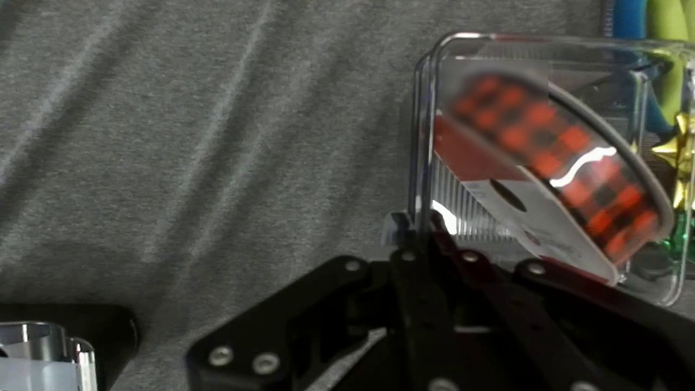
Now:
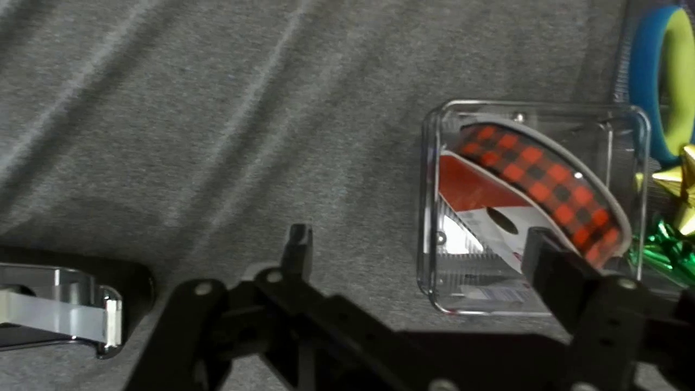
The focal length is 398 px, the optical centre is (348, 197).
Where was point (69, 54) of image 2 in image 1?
[25, 94]
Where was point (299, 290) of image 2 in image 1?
on the gripper
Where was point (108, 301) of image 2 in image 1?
[80, 353]
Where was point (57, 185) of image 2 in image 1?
[27, 233]
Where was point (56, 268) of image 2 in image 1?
[24, 323]
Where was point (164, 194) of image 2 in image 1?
[139, 229]
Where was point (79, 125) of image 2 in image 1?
[42, 167]
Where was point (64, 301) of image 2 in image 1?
[36, 358]
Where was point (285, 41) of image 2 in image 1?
[249, 54]
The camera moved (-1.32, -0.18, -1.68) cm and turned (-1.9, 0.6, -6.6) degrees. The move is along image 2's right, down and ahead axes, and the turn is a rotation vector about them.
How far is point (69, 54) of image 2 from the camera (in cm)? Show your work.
Match in image 1: (25, 94)
Lens distortion: small
Corrected for the turn = (25, 94) rotated by (1.9, -0.6, 6.6) degrees = (30, 41)
Shift in x = 30 - 69 = -39 px
Pixels from centre = 30 - 348 = -318 px
Depth = (focal length × move right - pixels from centre × move ahead) / shift = (398 × (-1.32) - (-318) × (-1.68)) / (-39) = (-525.36 - 534.24) / (-39) = -1059.6 / (-39) = 27.2 cm
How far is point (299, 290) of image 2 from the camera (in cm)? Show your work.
Match in image 1: it moves with the camera, so can't triangulate
Depth by eye ≈ 10.8 cm
